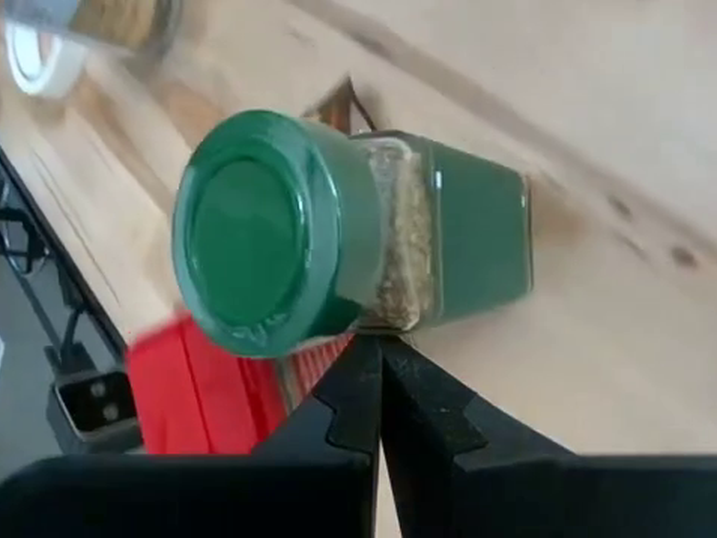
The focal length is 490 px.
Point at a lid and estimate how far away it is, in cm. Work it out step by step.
Position in the image: (260, 254)
Edge pixels: (275, 114), (275, 356)
Size in pixels = 356 - 114 = 242 px
Actual size ≈ 4.4 cm
Depth = focal length * actual size / size in pixels = 490 * 4.4 / 242 = 8.9 cm
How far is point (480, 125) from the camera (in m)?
0.17
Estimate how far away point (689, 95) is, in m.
0.13
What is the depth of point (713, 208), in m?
0.13
